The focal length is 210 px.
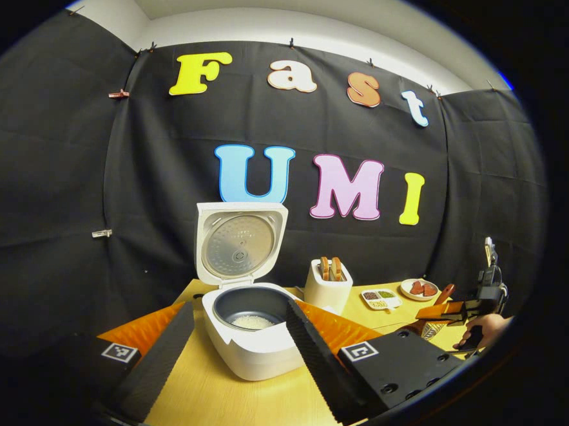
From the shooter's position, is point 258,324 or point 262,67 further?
point 262,67

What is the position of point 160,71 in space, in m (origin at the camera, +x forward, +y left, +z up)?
(0.646, 0.544, 0.807)

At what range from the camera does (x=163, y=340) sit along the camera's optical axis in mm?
74

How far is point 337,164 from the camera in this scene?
86.7 cm

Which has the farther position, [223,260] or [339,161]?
[339,161]

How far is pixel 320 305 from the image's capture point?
60.0 cm

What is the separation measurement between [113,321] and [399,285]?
1.427m

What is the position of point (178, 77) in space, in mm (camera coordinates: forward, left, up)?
(671, 441, 732)

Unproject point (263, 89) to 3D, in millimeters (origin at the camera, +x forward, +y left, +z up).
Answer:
(765, 59, 625)

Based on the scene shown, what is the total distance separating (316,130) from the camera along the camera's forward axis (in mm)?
833

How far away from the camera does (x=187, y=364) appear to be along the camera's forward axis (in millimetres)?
313

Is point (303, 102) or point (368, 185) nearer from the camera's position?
point (303, 102)

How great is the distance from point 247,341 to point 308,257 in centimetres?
64.1

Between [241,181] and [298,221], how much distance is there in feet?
0.983

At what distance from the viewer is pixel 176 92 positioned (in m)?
0.684

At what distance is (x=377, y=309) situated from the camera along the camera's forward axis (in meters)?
0.652

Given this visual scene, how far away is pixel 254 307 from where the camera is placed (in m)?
0.519

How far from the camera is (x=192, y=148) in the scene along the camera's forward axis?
741 mm

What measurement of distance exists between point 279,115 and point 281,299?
78.4cm

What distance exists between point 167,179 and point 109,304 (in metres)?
0.738

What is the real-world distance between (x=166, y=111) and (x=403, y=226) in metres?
1.309
